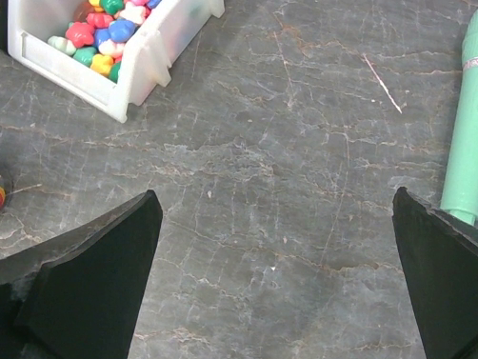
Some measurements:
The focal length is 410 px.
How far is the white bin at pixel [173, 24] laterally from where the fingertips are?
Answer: 3.4 inches to the left.
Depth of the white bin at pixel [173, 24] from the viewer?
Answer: 13.2 inches.
